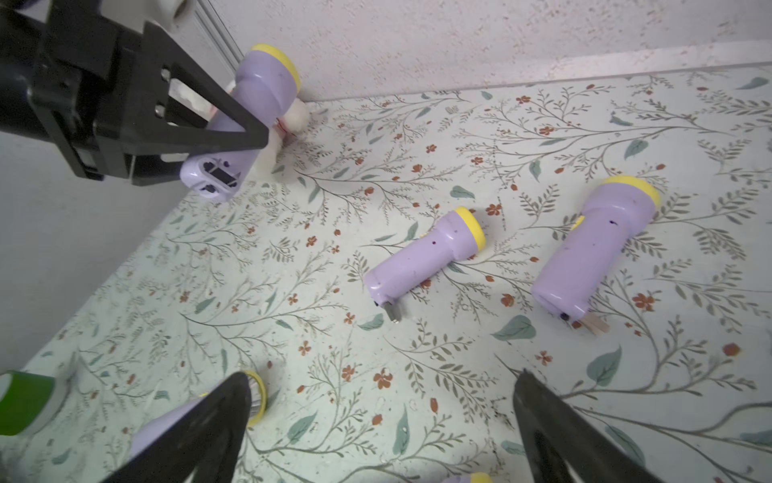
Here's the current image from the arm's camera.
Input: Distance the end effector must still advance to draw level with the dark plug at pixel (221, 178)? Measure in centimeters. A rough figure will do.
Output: 11 cm
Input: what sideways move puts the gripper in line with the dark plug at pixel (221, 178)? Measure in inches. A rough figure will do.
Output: Left: 4 in
